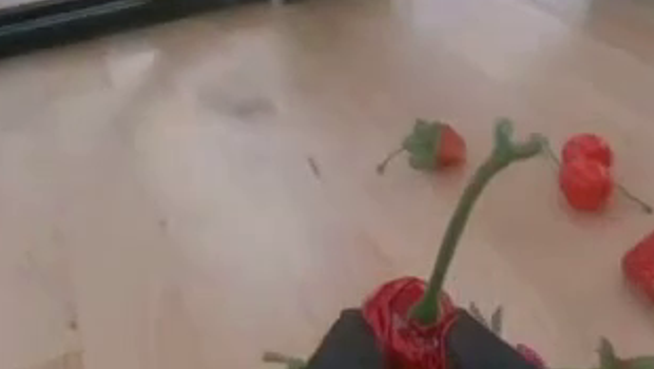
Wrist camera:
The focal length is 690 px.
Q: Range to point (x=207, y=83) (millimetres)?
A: 510 mm
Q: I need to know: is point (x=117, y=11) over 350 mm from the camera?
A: Yes
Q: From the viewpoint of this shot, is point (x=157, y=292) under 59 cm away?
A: Yes
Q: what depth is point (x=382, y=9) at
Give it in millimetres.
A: 587 mm
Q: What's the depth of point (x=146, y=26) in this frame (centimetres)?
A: 62 cm
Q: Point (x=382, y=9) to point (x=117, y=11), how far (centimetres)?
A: 23 cm
